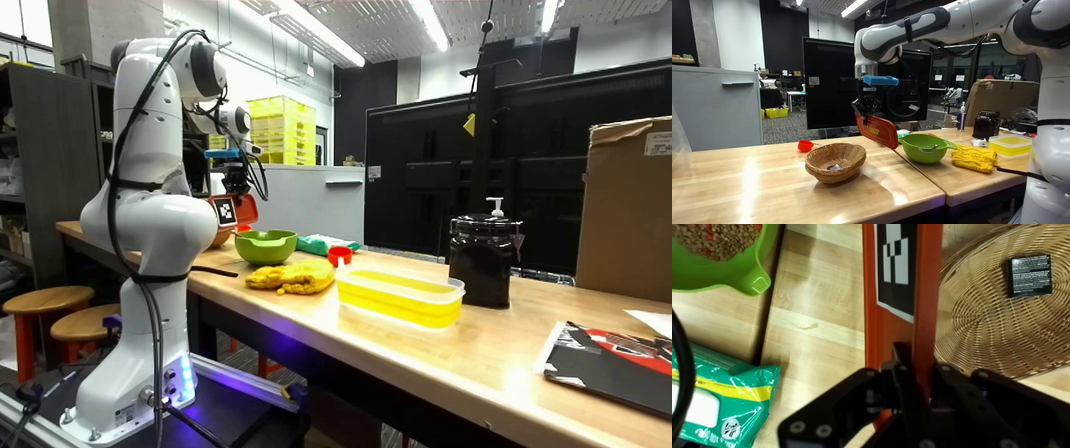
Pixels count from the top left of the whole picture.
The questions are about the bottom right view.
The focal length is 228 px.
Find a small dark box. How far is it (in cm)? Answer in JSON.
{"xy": [1030, 276], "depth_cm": 27.1}
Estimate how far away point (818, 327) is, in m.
0.33
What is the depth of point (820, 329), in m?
0.33
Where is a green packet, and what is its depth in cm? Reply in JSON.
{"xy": [734, 398], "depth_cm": 31.6}
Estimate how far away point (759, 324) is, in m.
0.33
